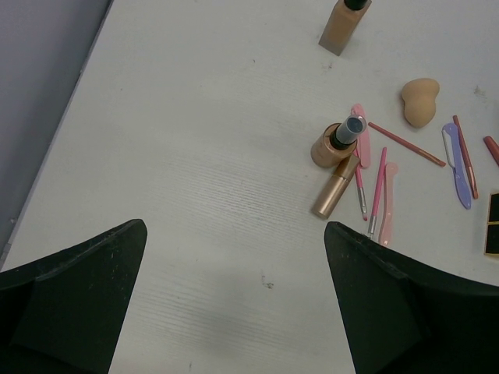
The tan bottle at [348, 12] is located 28.8 centimeters from the end effector's fingertips.
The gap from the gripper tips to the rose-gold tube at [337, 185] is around 21.4 centimeters.
